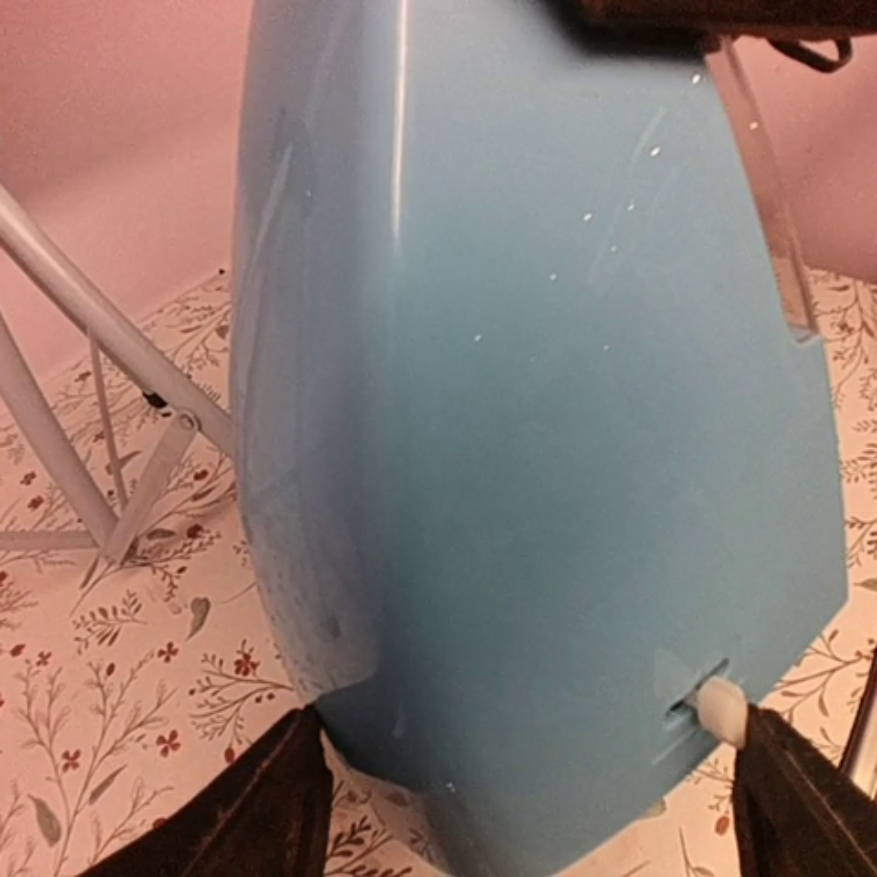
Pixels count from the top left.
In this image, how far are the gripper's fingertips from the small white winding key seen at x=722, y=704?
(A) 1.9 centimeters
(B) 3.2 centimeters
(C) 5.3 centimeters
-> B
